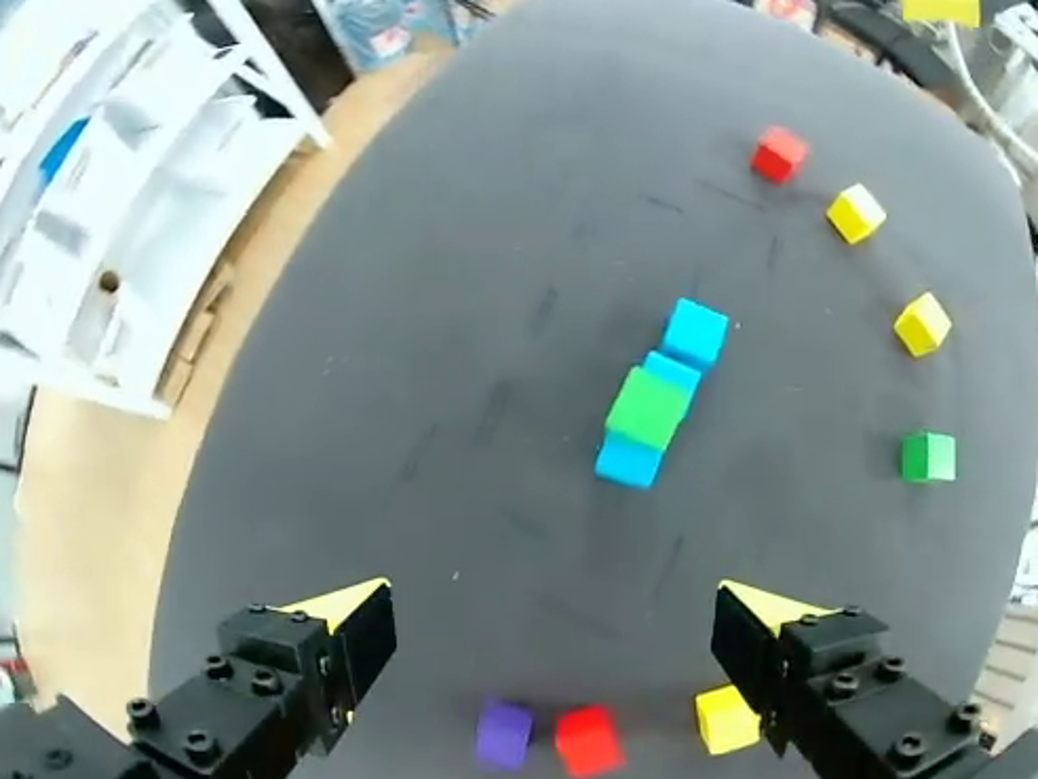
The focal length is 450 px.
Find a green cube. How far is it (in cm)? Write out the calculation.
Location: (646, 414)
Opposite edges: (618, 396), (677, 426)
Span in pixels = sqrt((677 - 618)^2 + (426 - 396)^2) = 66 px
True span: about 3.0 cm
Distance from the camera = focal length * true span / span in pixels = 450 * 3.0 / 66 = 20.5 cm
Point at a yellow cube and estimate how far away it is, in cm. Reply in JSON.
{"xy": [731, 727], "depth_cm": 19.3}
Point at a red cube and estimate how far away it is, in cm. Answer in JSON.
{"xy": [585, 733], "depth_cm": 20.1}
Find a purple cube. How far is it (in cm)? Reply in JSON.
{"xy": [505, 723], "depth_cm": 21.0}
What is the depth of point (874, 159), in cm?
27.8
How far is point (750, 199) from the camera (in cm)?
27.6
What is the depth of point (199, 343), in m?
1.10
